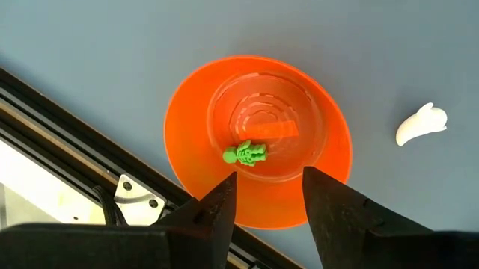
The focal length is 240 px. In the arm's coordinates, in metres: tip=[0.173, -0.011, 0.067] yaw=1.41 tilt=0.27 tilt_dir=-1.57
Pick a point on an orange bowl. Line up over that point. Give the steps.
Orange bowl: at (257, 138)
Going straight down, the gripper lands at: (283, 123)
Gap right in the image ≈ -0.020 m
Gap up in the image ≈ -0.014 m
Image right, in the arm's axes = (cos(yaw), sin(yaw)) = (cos(1.41), sin(1.41)) = (0.160, 0.987)
Image up, in the arm's axes = (-sin(yaw), cos(yaw)) = (-0.987, 0.160)
Move = gap right * image right + gap up * image up = -0.020 * (0.160, 0.987) + (-0.014) * (-0.987, 0.160) = (0.011, -0.022) m
New position = tip + move = (0.173, -0.011) + (0.011, -0.022) = (0.184, -0.033) m
Length of the move = sqrt(0.011^2 + (-0.022)^2) = 0.025 m
Lined up before the move (within 0.02 m)? 0.025 >= 0.02, so no
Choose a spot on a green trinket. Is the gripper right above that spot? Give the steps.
Green trinket: at (245, 154)
Going straight down, the gripper lands at: (283, 123)
Gap right in the image ≈ -0.028 m
Gap up in the image ≈ -0.023 m
Image right, in the arm's axes = (cos(yaw), sin(yaw)) = (cos(1.41), sin(1.41)) = (0.160, 0.987)
Image up, in the arm's axes = (-sin(yaw), cos(yaw)) = (-0.987, 0.160)
Move = gap right * image right + gap up * image up = -0.028 * (0.160, 0.987) + (-0.023) * (-0.987, 0.160) = (0.018, -0.031) m
New position = tip + move = (0.173, -0.011) + (0.018, -0.031) = (0.191, -0.042) m
Length of the move = sqrt(0.018^2 + (-0.031)^2) = 0.036 m
Lined up (within 0.02 m)? 0.036 >= 0.02, so no
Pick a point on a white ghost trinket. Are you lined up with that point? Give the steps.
White ghost trinket: at (420, 125)
Going straight down, the gripper lands at: (283, 123)
Gap right in the image ≈ 0.085 m
Gap up in the image ≈ 0.009 m
Image right, in the arm's axes = (cos(yaw), sin(yaw)) = (cos(1.41), sin(1.41)) = (0.160, 0.987)
Image up, in the arm's axes = (-sin(yaw), cos(yaw)) = (-0.987, 0.160)
Move = gap right * image right + gap up * image up = 0.085 * (0.160, 0.987) + 0.009 * (-0.987, 0.160) = (0.005, 0.085) m
New position = tip + move = (0.173, -0.011) + (0.005, 0.085) = (0.178, 0.074) m
Length of the move = sqrt(0.005^2 + 0.085^2) = 0.085 m
Lined up (within 0.02 m)? 0.085 >= 0.02, so no
